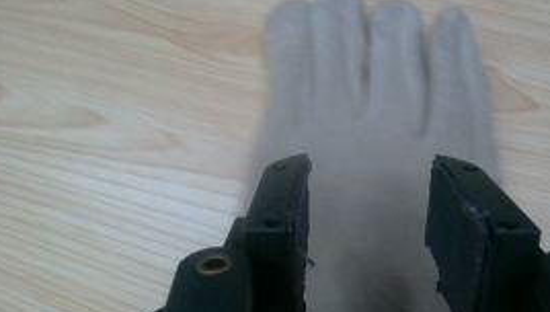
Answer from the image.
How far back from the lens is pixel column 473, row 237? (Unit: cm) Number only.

7.4

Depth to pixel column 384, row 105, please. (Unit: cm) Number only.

16.1

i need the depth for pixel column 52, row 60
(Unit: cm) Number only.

21.4

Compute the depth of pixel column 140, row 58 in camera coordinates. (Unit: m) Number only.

0.209

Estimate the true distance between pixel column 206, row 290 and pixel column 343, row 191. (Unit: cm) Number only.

7.6

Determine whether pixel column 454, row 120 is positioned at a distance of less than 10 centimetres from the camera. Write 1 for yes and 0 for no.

0

